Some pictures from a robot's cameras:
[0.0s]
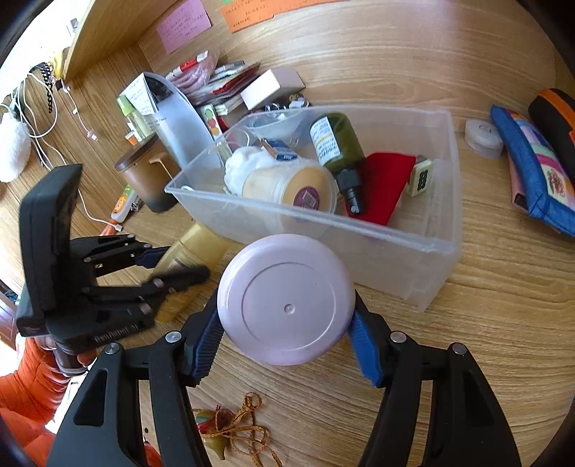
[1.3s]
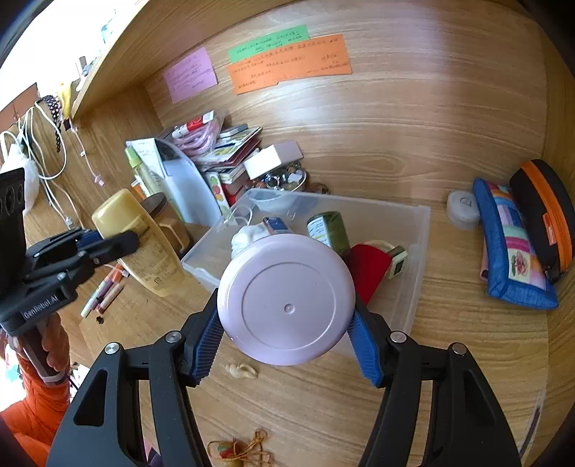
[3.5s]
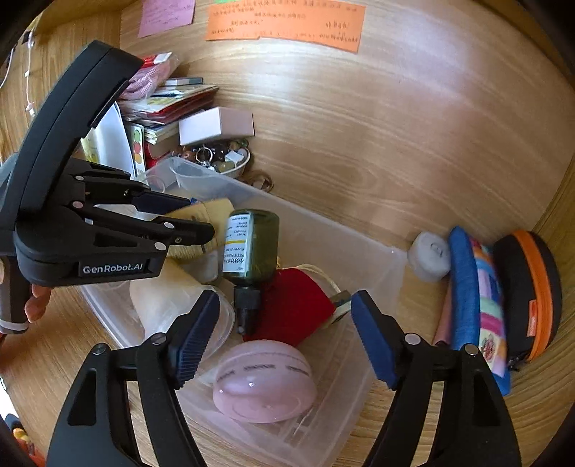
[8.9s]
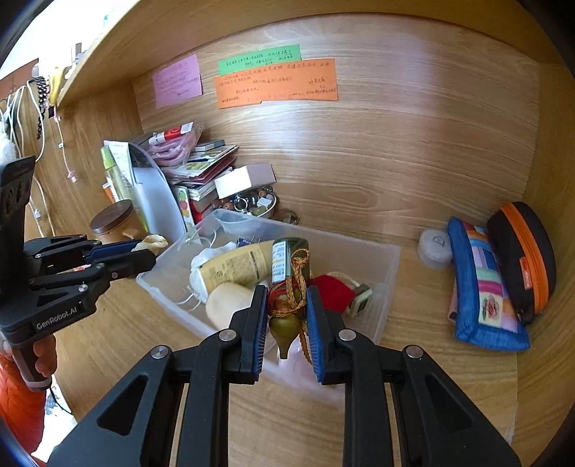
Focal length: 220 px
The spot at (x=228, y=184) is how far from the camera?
33.2 centimetres
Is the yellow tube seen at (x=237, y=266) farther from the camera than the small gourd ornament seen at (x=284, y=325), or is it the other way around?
the yellow tube
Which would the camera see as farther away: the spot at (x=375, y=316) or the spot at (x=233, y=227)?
the spot at (x=233, y=227)
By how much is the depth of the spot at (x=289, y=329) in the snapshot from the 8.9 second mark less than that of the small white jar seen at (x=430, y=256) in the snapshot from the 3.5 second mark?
12.4 centimetres
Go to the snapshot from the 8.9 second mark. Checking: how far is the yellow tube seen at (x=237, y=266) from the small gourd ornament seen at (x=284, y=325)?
15.1 centimetres
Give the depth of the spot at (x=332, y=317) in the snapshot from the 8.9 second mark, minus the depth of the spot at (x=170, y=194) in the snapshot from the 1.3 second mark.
-34.0 centimetres
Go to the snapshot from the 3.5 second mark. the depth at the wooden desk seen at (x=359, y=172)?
25.7 centimetres
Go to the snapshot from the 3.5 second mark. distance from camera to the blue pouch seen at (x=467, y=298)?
15.4 centimetres
